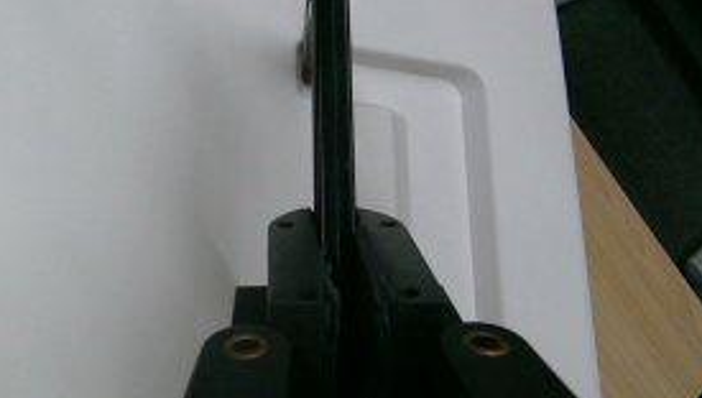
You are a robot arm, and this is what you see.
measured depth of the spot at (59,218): 15.9 cm.
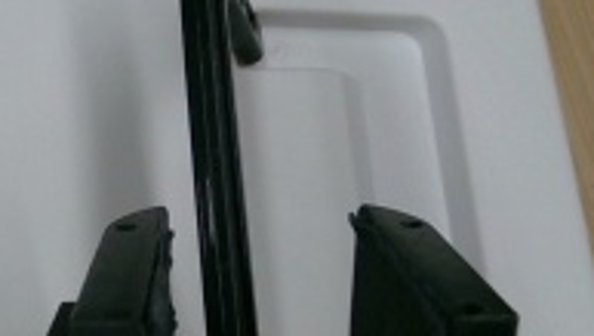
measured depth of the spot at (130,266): 8.3 cm.
